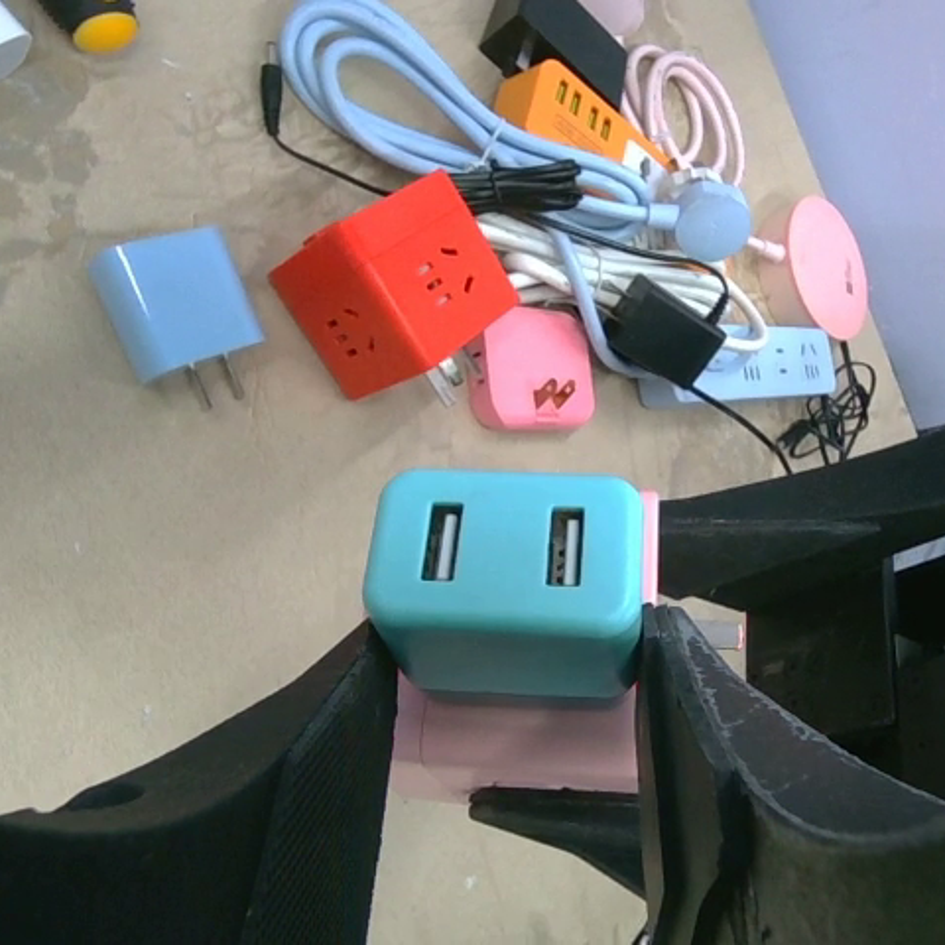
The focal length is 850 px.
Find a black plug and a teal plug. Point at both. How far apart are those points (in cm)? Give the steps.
Black plug: at (662, 335), depth ~ 40.5 cm
Teal plug: at (506, 550), depth ~ 12.2 cm
Difference in the image plane ~ 9.5 cm
Depth difference = 40.5 - 12.2 = 28.3 cm
Straight-line distance = sqrt(difference in the image plane**2 + depth difference**2) = sqrt(9.5**2 + 28.3**2) = 29.9 cm
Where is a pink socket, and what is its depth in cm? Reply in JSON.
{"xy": [819, 280], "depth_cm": 57.0}
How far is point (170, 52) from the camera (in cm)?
30.9
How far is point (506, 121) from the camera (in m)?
0.364
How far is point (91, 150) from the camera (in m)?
0.286
